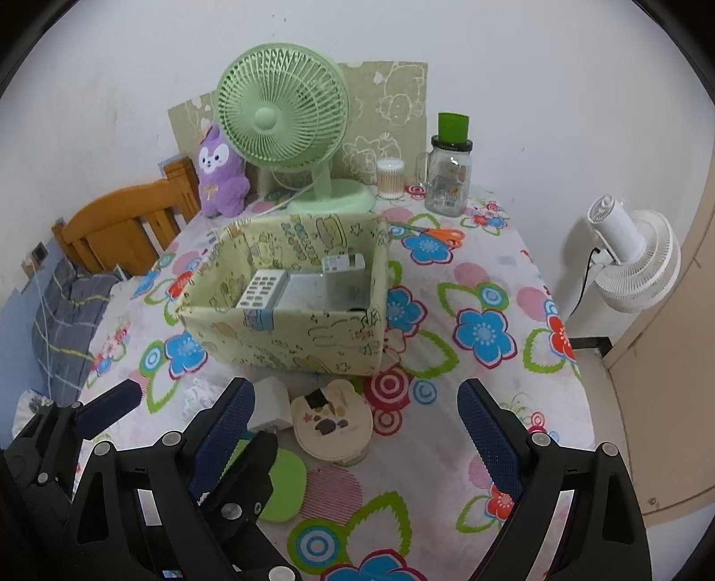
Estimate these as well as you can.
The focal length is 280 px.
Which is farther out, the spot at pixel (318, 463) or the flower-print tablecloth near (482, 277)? the flower-print tablecloth near (482, 277)
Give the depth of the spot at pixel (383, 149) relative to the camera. 52.9 centimeters
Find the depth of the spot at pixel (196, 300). 25.8 centimeters
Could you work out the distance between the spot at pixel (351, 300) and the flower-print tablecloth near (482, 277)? 19.3 centimeters
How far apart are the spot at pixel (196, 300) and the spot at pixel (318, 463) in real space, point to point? 20.5 centimeters
